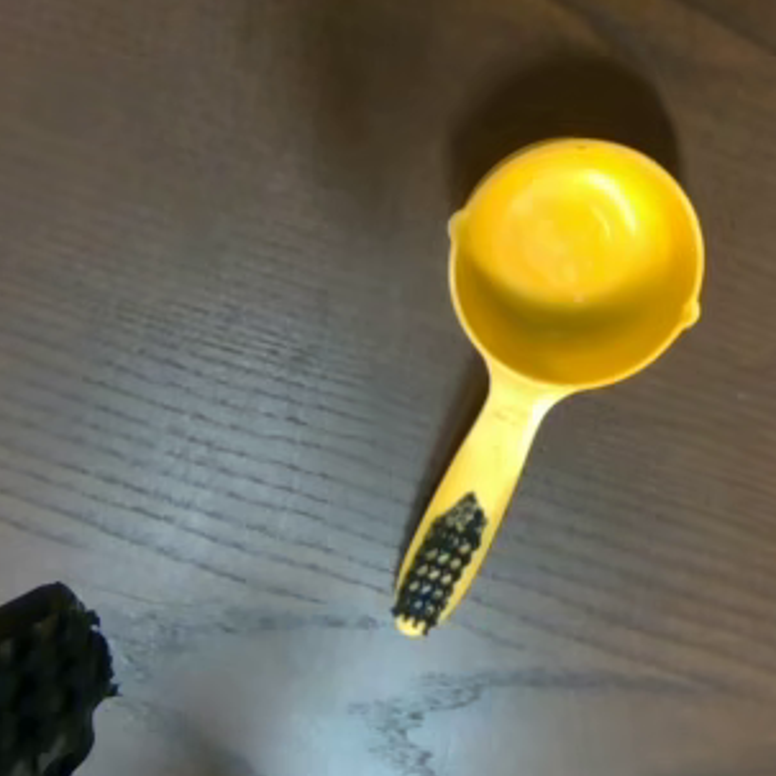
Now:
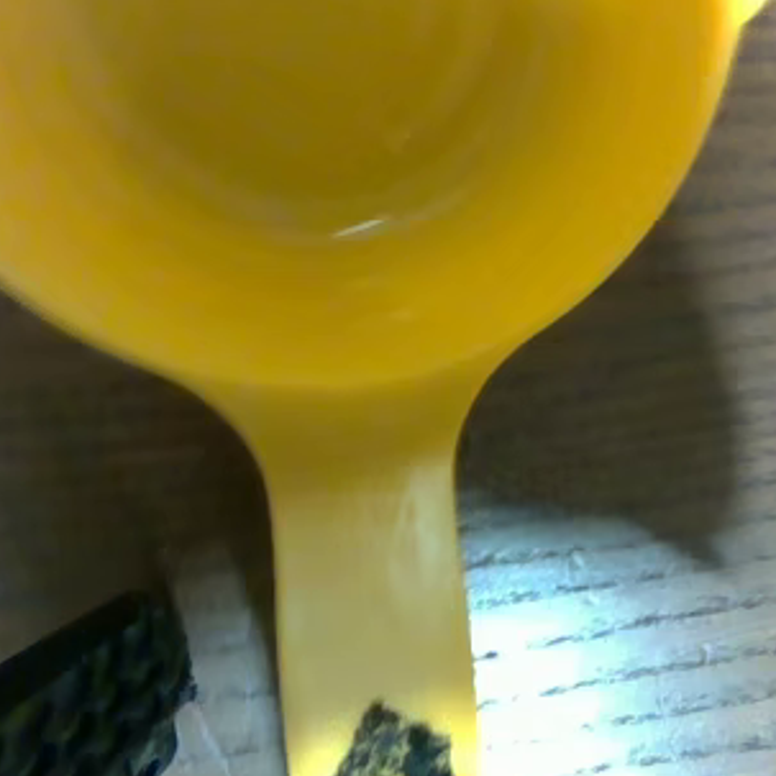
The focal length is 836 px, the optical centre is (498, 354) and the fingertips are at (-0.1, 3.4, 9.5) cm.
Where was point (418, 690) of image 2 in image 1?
[489, 493]
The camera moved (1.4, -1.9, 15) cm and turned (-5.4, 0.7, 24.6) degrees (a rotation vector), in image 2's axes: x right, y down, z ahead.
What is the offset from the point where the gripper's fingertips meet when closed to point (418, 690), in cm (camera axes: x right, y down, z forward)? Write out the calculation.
Same point in image 1: (489, 493)
Lens distortion: small
Without the rotation = (489, 493) rotated by (5.4, -0.7, -24.6) degrees = (521, 409)
Parallax in y = 409 - 690 = -281 px
Pixels from centre = 409 - 354 = 55 px
Depth = (focal length * move down - pixels from centre * move ahead) / parallax = (836 * (-1.9) - 55 * 15) / (-281) = (-1588.4 - 825) / (-281) = -2413.4 / (-281) = 8.6 cm
Right of the camera = (x - centre x) * depth / focal length = (418 - 498) * 8.6 / 836 = -0.8 cm
Down from the camera = (y - centre y) * depth / focal length = (690 - 354) * 8.6 / 836 = 3.5 cm
Offset = (right, down, depth) - fingertips = (-0.8, 3.5, 8.6) - (-0.1, 3.4, 9.5) = (-0.7, 0.1, -0.9) cm
Between the fingers? yes
